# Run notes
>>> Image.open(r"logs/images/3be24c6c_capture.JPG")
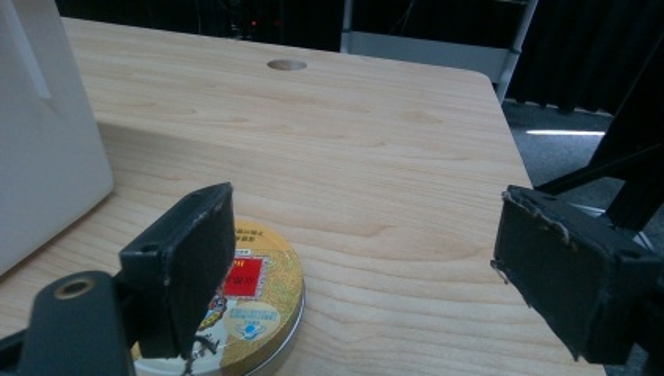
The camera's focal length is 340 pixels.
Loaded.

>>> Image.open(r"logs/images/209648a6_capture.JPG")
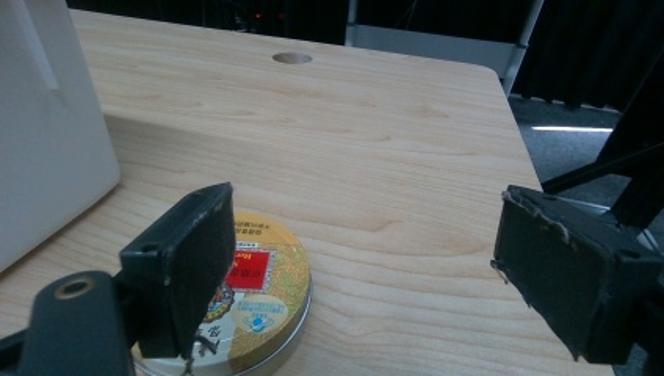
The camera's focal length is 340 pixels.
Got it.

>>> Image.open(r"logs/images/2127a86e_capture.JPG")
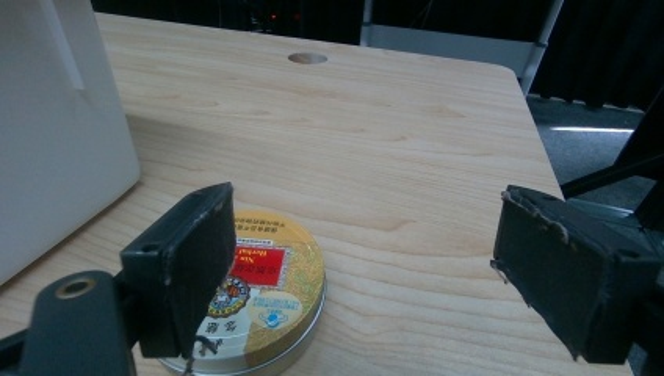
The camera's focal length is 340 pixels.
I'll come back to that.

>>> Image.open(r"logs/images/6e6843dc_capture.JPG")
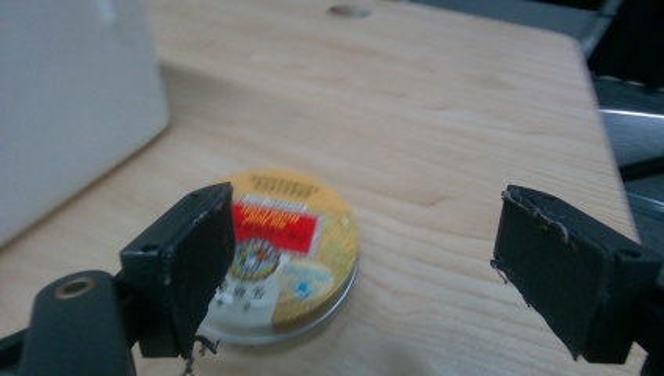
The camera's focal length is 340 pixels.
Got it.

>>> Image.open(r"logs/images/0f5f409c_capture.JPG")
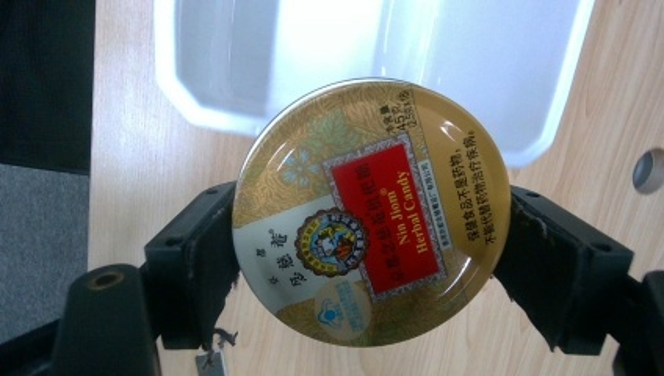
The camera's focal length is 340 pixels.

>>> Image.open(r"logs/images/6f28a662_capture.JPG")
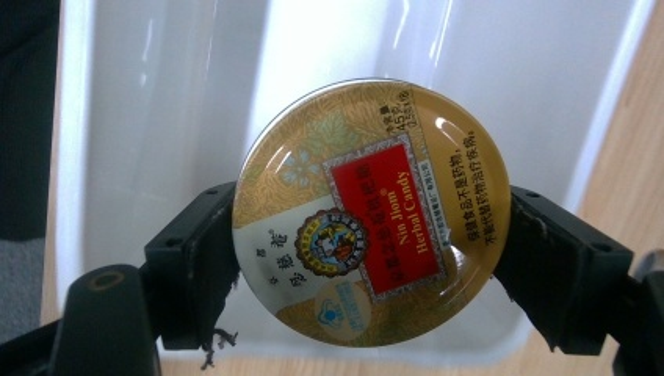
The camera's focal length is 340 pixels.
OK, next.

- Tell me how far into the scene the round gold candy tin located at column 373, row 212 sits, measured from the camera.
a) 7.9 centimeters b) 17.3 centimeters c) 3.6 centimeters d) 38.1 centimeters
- a)
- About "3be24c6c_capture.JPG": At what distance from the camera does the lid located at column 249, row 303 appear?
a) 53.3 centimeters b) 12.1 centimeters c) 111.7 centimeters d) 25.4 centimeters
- b)
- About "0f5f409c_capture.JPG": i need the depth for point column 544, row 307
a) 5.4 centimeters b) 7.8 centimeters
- b)
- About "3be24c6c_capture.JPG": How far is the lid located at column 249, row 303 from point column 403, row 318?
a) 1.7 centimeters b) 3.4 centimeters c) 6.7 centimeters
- c)
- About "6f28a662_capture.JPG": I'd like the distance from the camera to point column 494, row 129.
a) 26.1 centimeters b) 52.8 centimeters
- a)
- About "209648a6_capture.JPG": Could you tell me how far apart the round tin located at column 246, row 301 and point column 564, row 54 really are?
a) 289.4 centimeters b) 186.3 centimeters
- b)
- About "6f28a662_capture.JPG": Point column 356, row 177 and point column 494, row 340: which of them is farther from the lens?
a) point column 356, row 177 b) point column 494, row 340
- b)
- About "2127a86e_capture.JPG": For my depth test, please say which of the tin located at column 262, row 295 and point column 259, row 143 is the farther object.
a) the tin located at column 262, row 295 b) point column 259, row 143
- b)
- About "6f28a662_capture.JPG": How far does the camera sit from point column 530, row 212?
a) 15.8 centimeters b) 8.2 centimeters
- b)
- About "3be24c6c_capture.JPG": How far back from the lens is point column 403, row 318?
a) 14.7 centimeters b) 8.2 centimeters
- a)
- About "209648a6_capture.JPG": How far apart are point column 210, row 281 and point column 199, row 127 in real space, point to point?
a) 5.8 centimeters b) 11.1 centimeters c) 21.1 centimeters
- c)
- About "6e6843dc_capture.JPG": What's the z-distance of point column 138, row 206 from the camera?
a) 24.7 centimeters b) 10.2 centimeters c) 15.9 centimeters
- c)
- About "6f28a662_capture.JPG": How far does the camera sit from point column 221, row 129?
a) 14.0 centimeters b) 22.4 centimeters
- b)
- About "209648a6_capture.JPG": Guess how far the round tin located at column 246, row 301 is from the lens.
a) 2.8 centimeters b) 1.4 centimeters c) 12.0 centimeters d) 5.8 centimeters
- c)
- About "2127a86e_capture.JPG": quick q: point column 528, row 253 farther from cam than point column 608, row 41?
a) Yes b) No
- b)
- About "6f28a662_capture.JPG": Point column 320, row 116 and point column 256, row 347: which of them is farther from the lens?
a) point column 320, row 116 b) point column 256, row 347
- b)
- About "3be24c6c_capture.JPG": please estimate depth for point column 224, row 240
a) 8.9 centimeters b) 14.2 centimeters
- a)
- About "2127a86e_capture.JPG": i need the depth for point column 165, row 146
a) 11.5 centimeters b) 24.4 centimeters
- b)
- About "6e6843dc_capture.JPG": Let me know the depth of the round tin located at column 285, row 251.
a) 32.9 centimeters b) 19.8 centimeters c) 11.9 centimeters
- c)
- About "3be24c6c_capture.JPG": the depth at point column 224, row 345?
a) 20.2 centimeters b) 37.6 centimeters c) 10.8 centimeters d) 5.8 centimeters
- c)
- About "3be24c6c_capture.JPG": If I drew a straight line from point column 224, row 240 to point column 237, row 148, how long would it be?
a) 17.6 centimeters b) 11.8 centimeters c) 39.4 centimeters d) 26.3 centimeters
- a)
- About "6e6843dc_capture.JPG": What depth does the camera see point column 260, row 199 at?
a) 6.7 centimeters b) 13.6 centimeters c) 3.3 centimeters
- b)
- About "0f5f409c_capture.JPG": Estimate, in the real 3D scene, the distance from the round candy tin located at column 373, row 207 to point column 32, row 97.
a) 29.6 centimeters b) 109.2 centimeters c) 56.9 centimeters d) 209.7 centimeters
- a)
